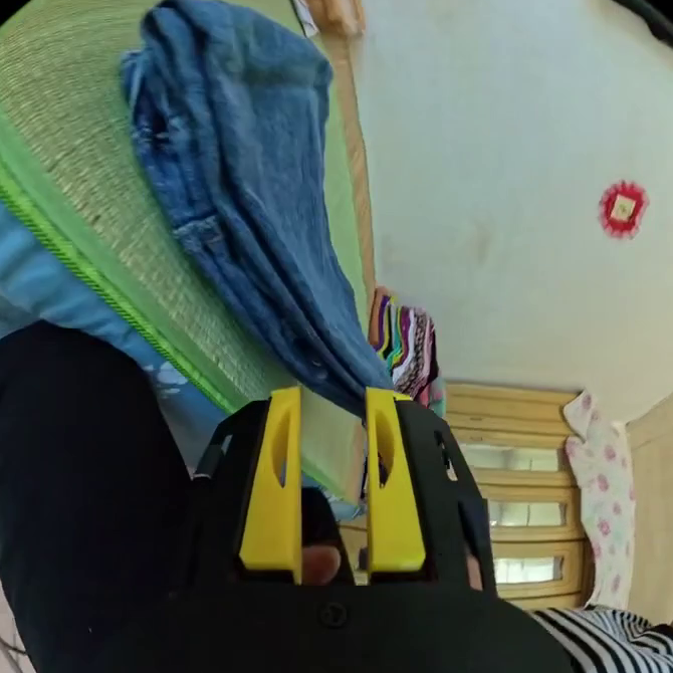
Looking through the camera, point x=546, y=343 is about 82 inches away.
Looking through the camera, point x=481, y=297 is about 75 inches away.
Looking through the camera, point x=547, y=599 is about 53 inches away.
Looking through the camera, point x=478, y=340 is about 90 inches away.
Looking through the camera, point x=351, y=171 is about 45 inches away.
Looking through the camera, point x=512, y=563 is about 67 inches away.
